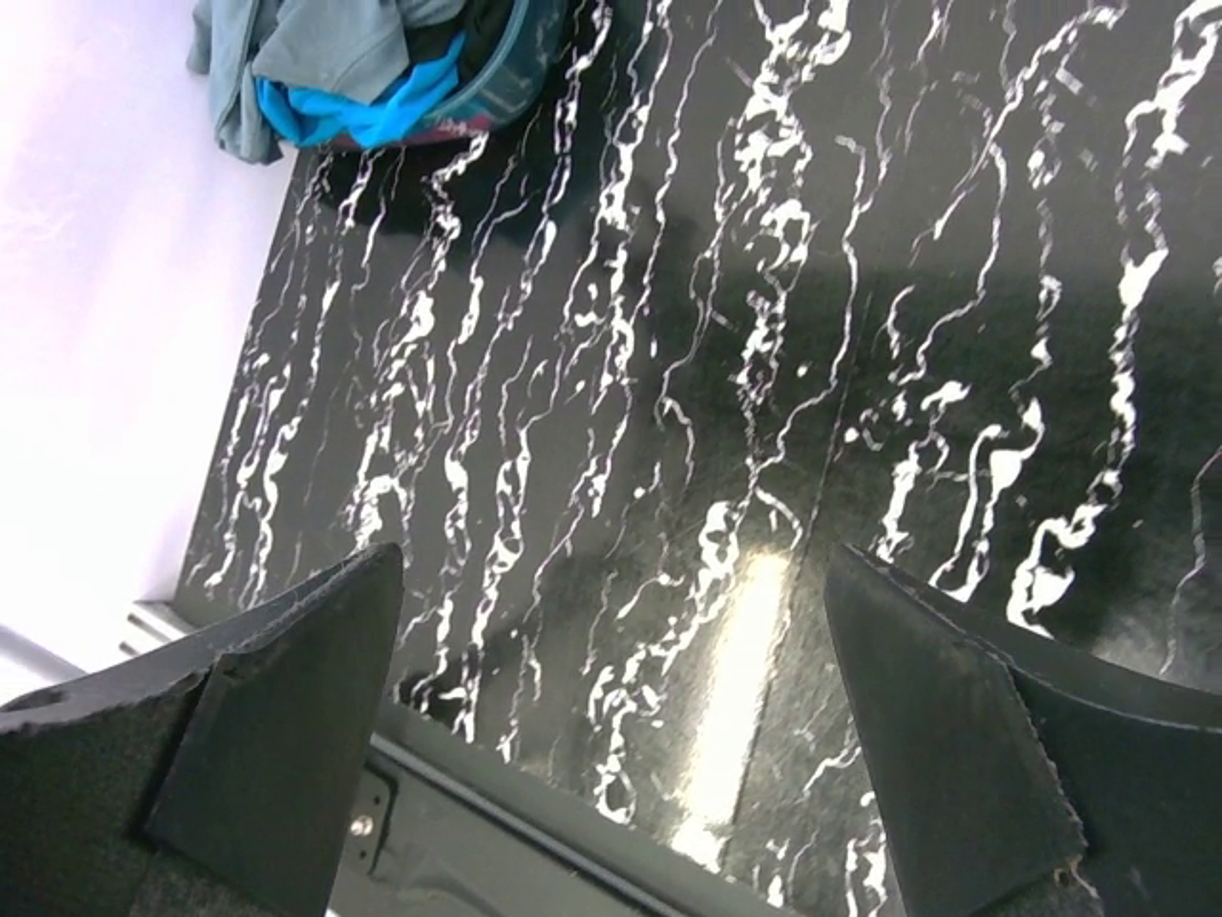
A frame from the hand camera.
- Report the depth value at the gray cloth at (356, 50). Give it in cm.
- 49.7 cm
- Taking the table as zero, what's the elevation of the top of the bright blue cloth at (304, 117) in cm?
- 12.3 cm
